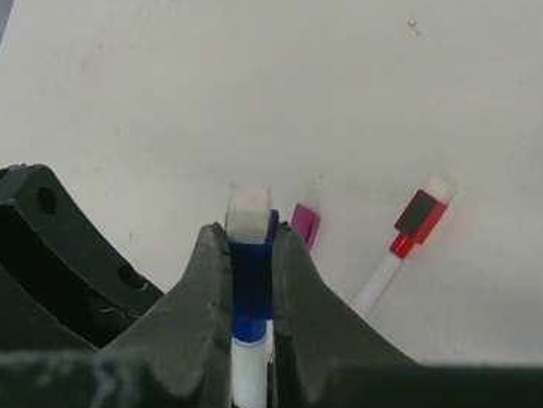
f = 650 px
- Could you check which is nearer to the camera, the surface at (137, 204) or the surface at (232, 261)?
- The surface at (232, 261)
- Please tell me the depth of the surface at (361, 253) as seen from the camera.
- 33.8 cm
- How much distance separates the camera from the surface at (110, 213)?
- 47.6 cm
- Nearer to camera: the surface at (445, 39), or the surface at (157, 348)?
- The surface at (157, 348)
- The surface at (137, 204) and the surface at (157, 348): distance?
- 38.6 cm
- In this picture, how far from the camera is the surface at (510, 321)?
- 28.4 cm
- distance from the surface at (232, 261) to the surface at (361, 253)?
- 21.9 cm
